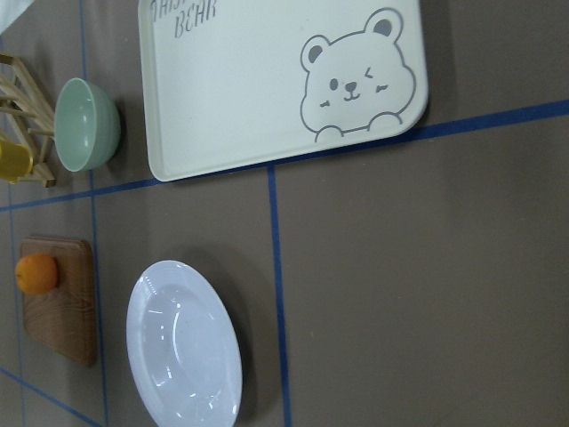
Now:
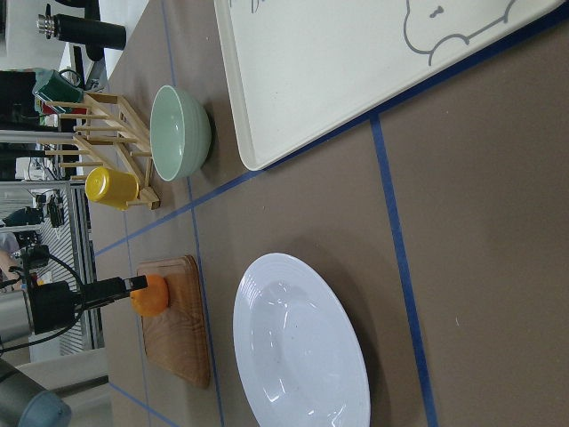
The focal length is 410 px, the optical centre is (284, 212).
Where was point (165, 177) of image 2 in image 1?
[69, 167]
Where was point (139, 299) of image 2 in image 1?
[24, 276]
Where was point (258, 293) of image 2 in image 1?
[153, 291]
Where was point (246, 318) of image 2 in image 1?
[141, 312]
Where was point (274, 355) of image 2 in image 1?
[163, 344]
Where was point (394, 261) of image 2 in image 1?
[272, 282]
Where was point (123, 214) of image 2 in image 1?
[8, 184]
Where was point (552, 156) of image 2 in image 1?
[384, 231]
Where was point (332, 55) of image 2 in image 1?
[244, 104]
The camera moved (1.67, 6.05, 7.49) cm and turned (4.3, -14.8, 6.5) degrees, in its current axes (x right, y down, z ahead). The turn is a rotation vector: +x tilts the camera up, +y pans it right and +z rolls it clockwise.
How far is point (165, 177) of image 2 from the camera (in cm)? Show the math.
In image 1: (69, 167)
Lens distortion: small
With the camera's turn undone = (69, 167) rotated by (-4.3, 14.8, -6.5) degrees = (189, 217)
Shift in y = 217 − 177 = 40 px
Pixels from centre = 217 − 212 = 5 px
Depth = (focal length × move down − pixels from centre × move ahead) ÷ shift = (410 × 6.05 − 5 × 7.49) ÷ 40 = (2480.5 − 37.45) ÷ 40 = 2443.05 ÷ 40 = 61.1 cm
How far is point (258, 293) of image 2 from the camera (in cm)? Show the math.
In image 1: (153, 291)
Lens distortion: small
With the camera's turn undone = (153, 291) rotated by (-4.3, 14.8, -6.5) degrees = (273, 327)
Shift in y = 327 − 293 = 34 px
Pixels from centre = 327 − 212 = 115 px
Depth = (focal length × move down − pixels from centre × move ahead) ÷ shift = (410 × 6.05 − 115 × 7.49) ÷ 34 = (2480.5 − 861.35) ÷ 34 = 1619.15 ÷ 34 = 47.6 cm
